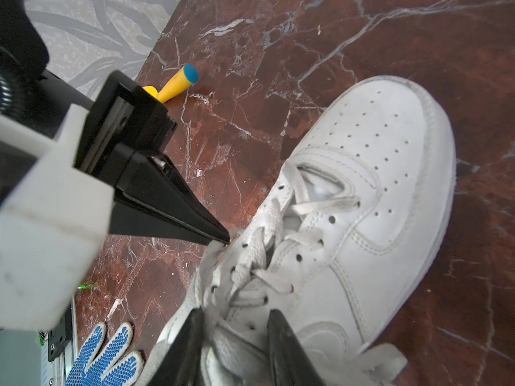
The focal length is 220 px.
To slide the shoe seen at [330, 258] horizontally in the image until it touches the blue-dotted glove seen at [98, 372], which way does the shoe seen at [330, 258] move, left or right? Left
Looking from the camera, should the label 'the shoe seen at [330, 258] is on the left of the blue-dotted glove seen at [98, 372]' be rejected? Yes
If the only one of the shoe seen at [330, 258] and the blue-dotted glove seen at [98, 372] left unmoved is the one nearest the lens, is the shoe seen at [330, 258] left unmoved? Yes
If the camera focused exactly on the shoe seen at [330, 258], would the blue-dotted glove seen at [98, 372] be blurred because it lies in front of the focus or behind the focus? Behind the focus
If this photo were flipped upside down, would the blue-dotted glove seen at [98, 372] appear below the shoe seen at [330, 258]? No
